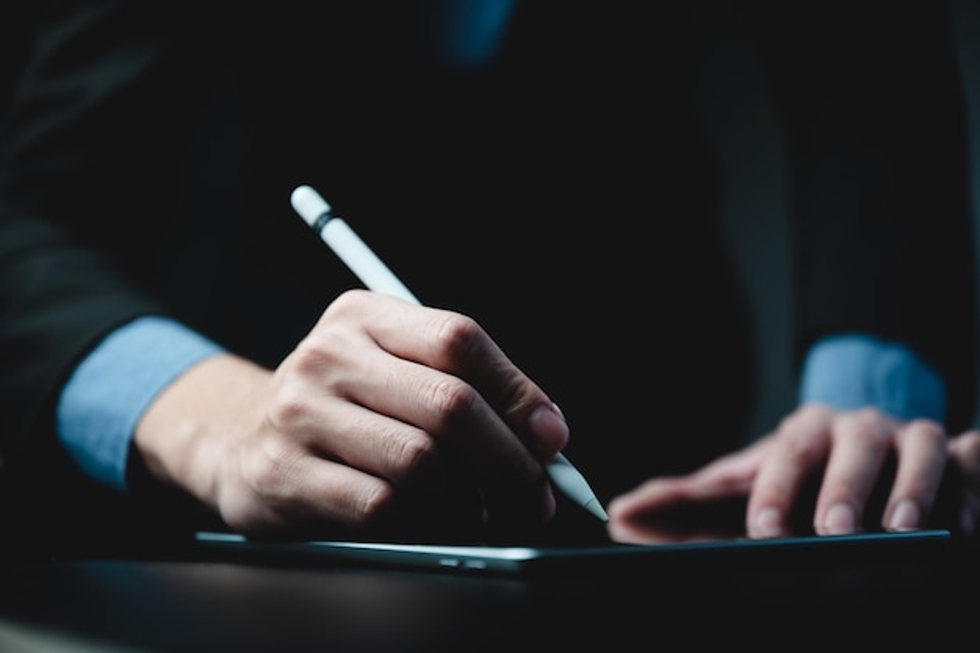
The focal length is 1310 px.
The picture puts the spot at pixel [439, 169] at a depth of 650 mm.
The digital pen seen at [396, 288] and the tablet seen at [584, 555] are 151 mm apart.
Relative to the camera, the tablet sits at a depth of 399 mm.
